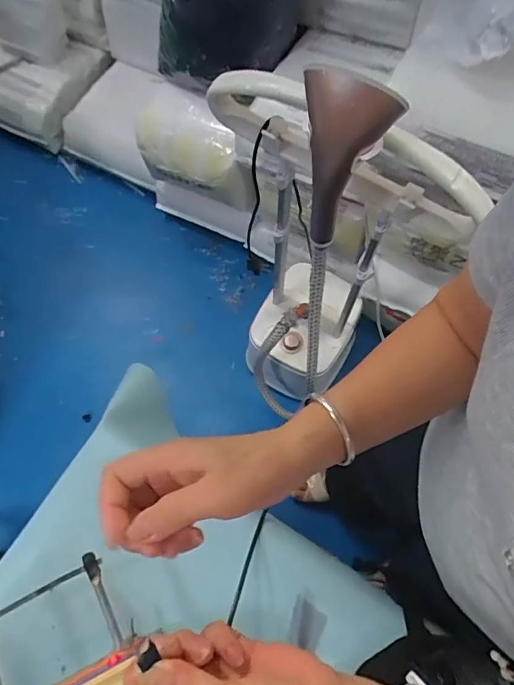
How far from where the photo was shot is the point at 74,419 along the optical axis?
4.531 ft

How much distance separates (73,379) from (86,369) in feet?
0.17

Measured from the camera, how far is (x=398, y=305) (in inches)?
43.94

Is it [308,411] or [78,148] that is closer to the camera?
[308,411]

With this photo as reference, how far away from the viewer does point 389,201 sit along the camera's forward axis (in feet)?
2.19

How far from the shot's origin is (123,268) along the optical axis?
1444mm

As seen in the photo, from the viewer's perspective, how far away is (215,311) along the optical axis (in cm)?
142.2

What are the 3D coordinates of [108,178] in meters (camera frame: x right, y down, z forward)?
(-0.446, -0.492, 1.448)

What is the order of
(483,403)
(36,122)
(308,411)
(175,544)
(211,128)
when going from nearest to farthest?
(483,403) → (175,544) → (308,411) → (211,128) → (36,122)

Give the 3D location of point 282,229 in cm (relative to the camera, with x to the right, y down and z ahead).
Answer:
(4.6, -20.8, 89.0)

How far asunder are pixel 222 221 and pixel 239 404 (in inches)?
21.02

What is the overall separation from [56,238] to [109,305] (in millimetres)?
272

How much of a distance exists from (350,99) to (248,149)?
48.4 centimetres

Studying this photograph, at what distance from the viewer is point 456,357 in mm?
377

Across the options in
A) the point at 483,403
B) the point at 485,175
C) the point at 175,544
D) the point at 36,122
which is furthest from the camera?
the point at 36,122

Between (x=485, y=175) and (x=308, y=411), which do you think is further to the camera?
(x=485, y=175)

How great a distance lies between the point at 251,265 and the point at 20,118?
840mm

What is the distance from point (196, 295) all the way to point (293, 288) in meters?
0.37

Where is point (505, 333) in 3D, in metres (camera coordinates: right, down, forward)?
(0.137, -0.005, 0.265)

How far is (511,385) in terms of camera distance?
261mm

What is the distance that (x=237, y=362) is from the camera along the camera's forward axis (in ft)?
4.34

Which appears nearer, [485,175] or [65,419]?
[485,175]

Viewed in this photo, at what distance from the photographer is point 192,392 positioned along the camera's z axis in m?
1.23
